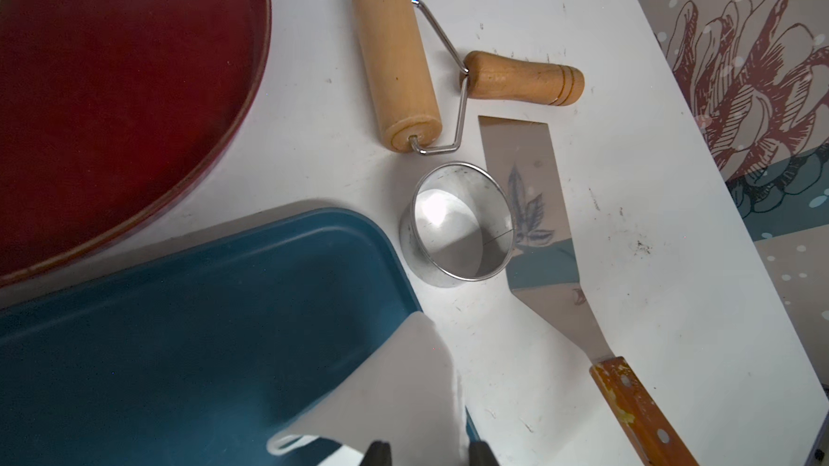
Query: Would you be wrong to say the glossy red round tray at pixel (125, 83) is in neither the centre nor the right of the picture? Format: JSON
Result: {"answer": "no"}
Query: To turn away from the blue board at pixel (153, 369), should the wrist camera pan left or right? Format: JSON
Result: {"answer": "right"}
